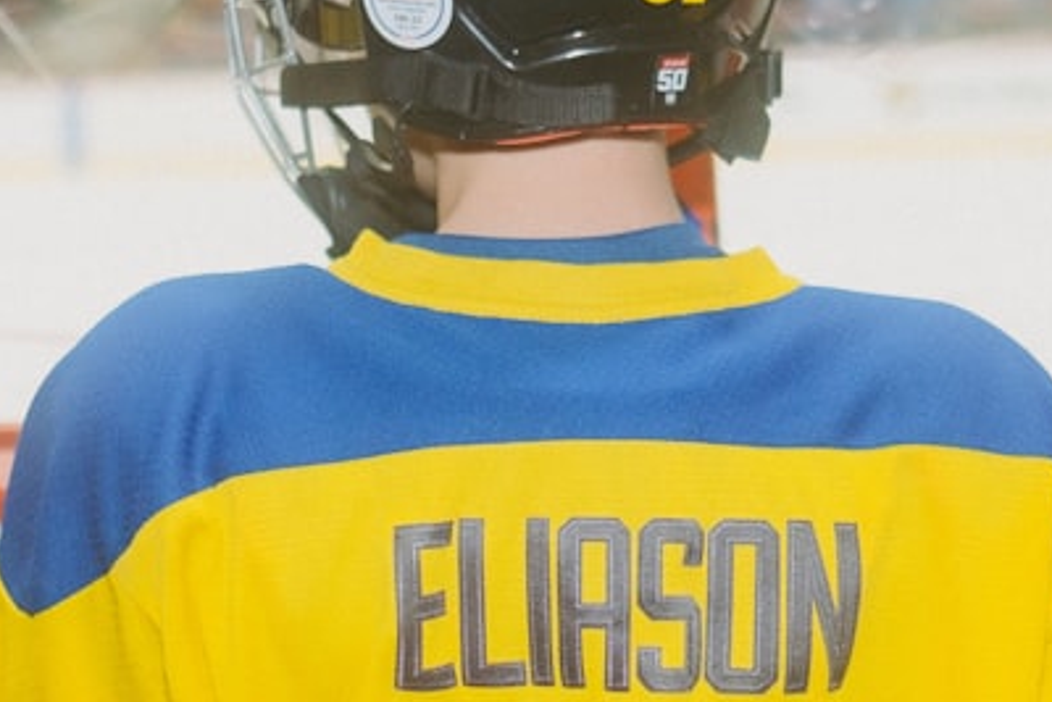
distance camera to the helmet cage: 123.3 cm.
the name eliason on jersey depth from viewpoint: 104.6 cm.
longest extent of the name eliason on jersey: 16.8 cm.
